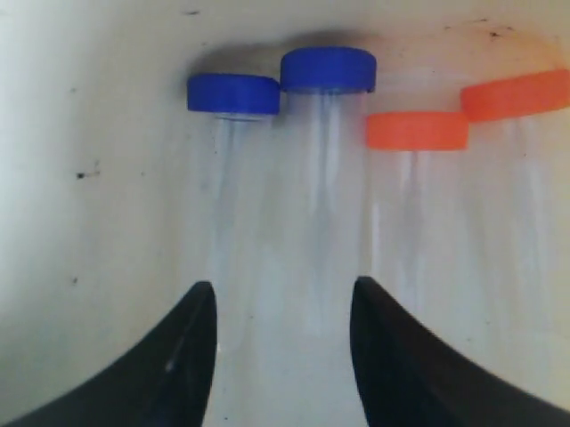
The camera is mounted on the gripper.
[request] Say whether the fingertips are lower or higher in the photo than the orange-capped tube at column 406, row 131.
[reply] Lower.
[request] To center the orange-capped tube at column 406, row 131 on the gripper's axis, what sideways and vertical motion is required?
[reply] 1.8 inches right, then 1.5 inches up.
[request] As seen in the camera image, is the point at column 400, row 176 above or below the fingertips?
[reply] Above.
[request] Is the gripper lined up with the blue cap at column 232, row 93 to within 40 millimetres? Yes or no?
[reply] No.
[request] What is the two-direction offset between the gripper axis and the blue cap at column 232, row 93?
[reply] 0.6 inches left, then 2.1 inches up.
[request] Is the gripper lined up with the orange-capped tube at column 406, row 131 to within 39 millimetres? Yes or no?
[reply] No.
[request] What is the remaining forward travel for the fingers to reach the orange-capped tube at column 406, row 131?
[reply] Approx. 2.3 inches.
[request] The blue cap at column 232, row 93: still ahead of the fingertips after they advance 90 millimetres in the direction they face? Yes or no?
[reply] No.
